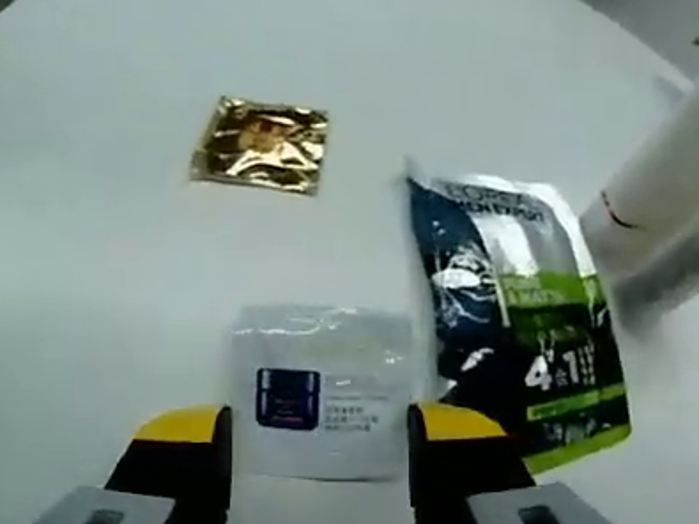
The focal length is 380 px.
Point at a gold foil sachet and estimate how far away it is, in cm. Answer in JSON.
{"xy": [255, 144], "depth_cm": 18.8}
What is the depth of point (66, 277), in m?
0.138
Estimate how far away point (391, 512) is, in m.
0.110
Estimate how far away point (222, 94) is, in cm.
20.5
